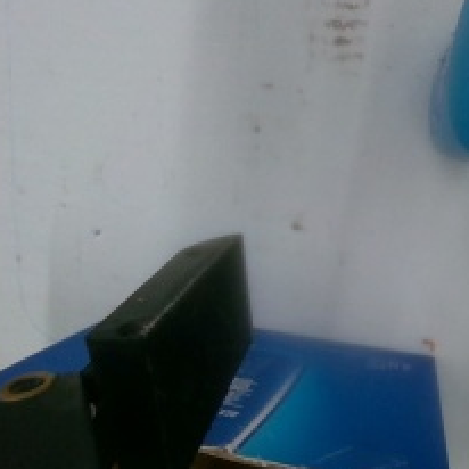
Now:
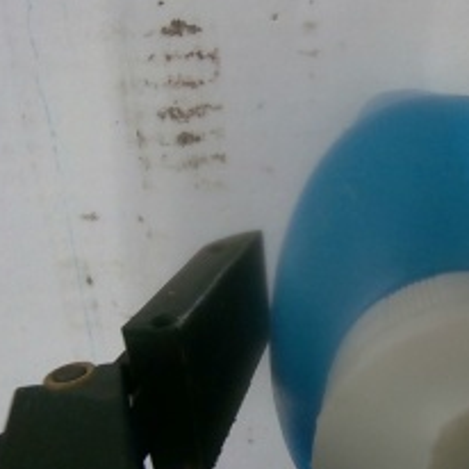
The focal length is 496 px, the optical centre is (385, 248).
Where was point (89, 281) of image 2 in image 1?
[257, 129]
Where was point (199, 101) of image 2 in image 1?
[353, 17]
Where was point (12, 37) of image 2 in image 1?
out of view
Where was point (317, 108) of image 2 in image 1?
[426, 31]
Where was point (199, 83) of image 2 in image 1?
[355, 6]
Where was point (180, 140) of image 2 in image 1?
[336, 41]
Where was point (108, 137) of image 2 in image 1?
[291, 34]
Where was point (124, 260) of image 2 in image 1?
[283, 117]
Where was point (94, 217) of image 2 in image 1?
[270, 86]
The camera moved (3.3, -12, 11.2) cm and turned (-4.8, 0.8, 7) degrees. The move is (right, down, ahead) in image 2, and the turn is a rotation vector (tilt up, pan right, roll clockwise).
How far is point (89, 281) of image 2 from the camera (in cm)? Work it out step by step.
In image 1: (257, 129)
Lens distortion: small
Corrected for the turn = (257, 129) rotated by (4.8, -0.8, -7) degrees = (230, 101)
Disparity in y = 101 - 281 = -180 px
Pixels from centre = 101 - 248 = -147 px
Depth = (focal length * move down - pixels from centre * move ahead) / disparity = (496 * (-12) - (-147) * 11.2) / (-180) = (-5952 - (-1646.4)) / (-180) = -4305.6 / (-180) = 23.9 cm
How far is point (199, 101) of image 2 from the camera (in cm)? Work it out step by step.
In image 1: (353, 17)
Lens distortion: small
Corrected for the turn = (353, 17) rotated by (4.8, -0.8, -7) degrees = (313, -30)
Disparity in y = -30 - 101 = -131 px
Pixels from centre = -30 - 248 = -278 px
Depth = (focal length * move down - pixels from centre * move ahead) / disparity = (496 * (-12) - (-278) * 11.2) / (-131) = (-5952 - (-3113.6)) / (-131) = -2838.4 / (-131) = 21.7 cm
